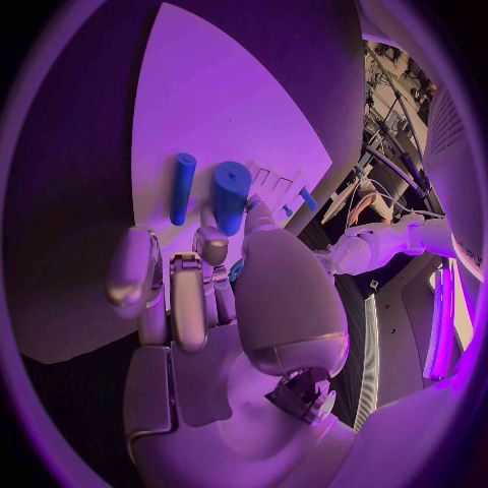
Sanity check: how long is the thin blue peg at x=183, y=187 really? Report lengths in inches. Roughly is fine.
2 in.
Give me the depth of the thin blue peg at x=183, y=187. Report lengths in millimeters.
91 mm.
